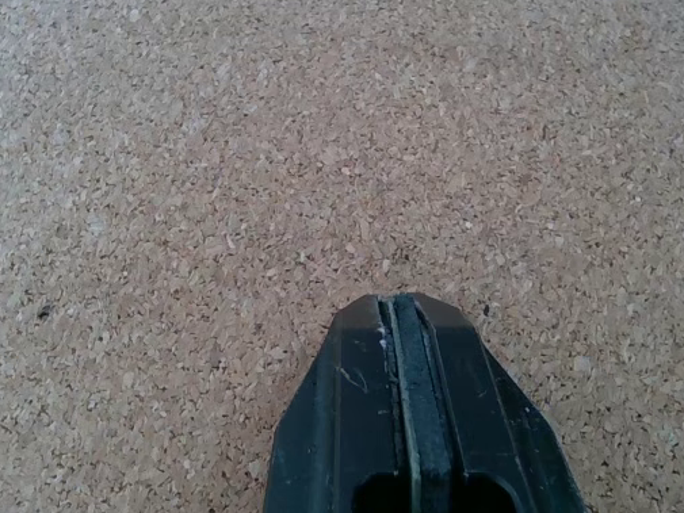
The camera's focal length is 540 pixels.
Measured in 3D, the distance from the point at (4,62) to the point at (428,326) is 0.140m.
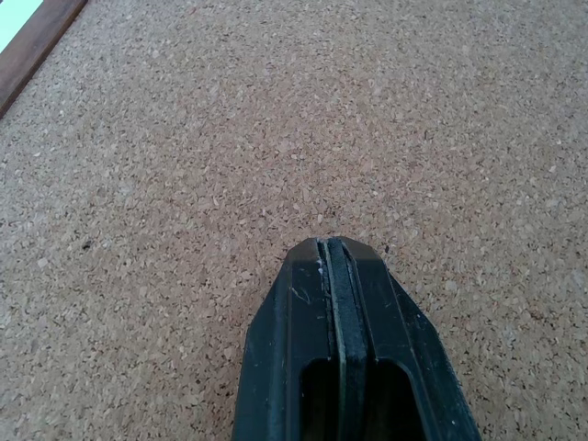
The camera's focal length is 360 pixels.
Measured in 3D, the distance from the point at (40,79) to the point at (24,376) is 0.119m.
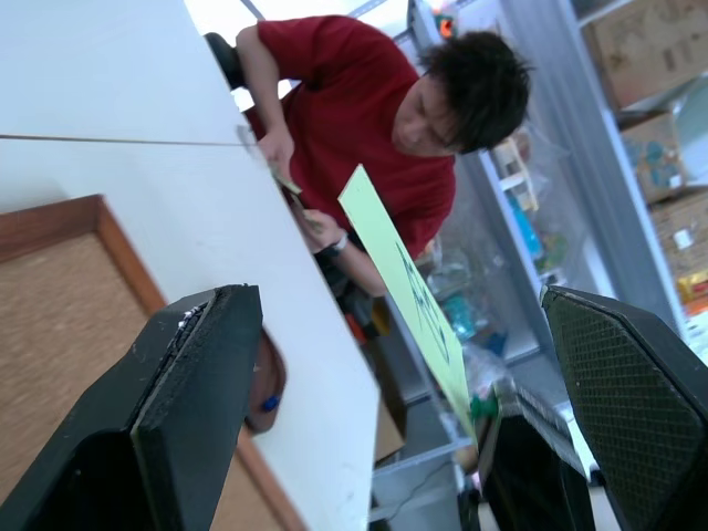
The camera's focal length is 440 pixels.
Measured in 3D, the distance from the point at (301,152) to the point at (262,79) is 0.189m.
